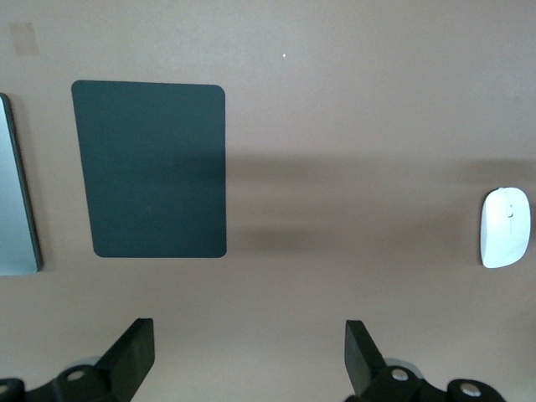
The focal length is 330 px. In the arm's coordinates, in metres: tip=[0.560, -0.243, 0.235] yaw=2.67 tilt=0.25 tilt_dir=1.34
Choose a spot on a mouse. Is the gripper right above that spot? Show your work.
Mouse: at (507, 229)
Going straight down, the gripper lands at: (248, 191)
Offset right in the image ≈ 0.328 m
Offset up in the image ≈ -0.057 m
Image right, in the arm's axes = (cos(yaw), sin(yaw)) = (cos(2.67), sin(2.67)) = (-0.891, 0.454)
Image up, in the arm's axes = (-sin(yaw), cos(yaw)) = (-0.454, -0.891)
Move = offset right · image right + offset up · image up = 0.328 · (-0.891, 0.454) + (-0.057) · (-0.454, -0.891) = (-0.266, 0.200) m
Target = tip + move = (0.560, -0.243) + (-0.266, 0.200) = (0.294, -0.043) m
Distance to move = √((-0.266)² + 0.200²) = 0.333 m
Lined up (within 0.02 m)? 0.333 ≥ 0.02, so no
